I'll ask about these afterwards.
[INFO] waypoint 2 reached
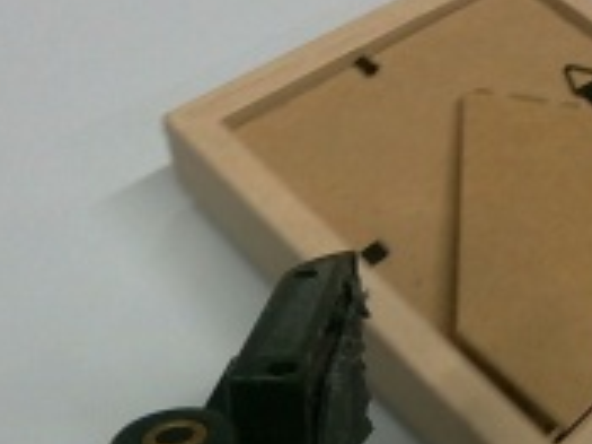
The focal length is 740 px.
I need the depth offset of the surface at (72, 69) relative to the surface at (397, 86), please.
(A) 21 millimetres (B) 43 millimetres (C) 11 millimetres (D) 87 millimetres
(B) 43 millimetres
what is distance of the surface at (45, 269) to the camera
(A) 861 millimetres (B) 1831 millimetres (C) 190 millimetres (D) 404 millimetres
(C) 190 millimetres
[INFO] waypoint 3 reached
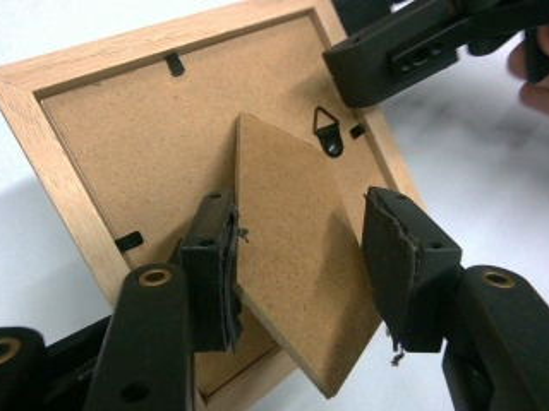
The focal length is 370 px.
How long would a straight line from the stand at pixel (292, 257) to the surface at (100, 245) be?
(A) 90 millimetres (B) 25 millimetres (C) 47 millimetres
(C) 47 millimetres
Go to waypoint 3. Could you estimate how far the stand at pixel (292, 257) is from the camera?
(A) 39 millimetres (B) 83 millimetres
(B) 83 millimetres
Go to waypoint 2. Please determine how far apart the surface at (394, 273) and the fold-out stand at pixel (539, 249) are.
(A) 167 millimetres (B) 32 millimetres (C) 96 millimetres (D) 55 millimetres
(B) 32 millimetres
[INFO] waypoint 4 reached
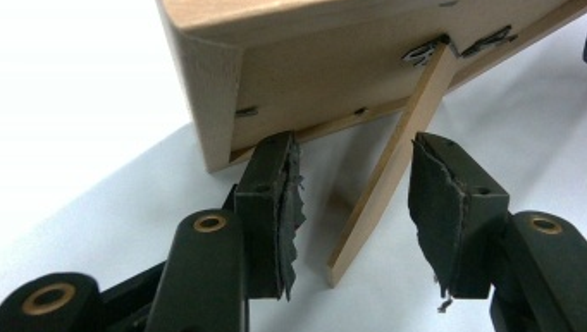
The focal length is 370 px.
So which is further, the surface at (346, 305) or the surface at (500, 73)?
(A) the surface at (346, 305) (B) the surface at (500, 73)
(B) the surface at (500, 73)
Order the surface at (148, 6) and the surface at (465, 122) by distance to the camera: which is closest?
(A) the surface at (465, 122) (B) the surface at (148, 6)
(A) the surface at (465, 122)
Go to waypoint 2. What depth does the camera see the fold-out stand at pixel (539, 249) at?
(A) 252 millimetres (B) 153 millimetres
(B) 153 millimetres
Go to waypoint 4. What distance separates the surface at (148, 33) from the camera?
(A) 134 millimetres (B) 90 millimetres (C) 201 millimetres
(C) 201 millimetres
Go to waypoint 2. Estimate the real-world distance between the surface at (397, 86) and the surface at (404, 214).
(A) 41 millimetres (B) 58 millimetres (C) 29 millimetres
(A) 41 millimetres
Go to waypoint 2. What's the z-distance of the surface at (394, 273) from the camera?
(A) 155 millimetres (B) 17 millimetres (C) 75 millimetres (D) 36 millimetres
(A) 155 millimetres
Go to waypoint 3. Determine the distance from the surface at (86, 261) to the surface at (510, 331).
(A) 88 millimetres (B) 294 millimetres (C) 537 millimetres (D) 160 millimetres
(A) 88 millimetres
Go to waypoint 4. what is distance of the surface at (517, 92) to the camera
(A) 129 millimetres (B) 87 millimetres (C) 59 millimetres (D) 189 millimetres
(D) 189 millimetres
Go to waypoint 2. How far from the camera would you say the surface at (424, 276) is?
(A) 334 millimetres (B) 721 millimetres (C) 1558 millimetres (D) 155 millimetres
(D) 155 millimetres
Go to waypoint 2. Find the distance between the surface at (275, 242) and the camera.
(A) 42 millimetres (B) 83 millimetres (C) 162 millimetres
(C) 162 millimetres
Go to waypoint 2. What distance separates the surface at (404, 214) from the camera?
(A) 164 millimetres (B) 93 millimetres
(A) 164 millimetres
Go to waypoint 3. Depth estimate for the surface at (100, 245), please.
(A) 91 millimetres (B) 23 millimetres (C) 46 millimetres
(A) 91 millimetres
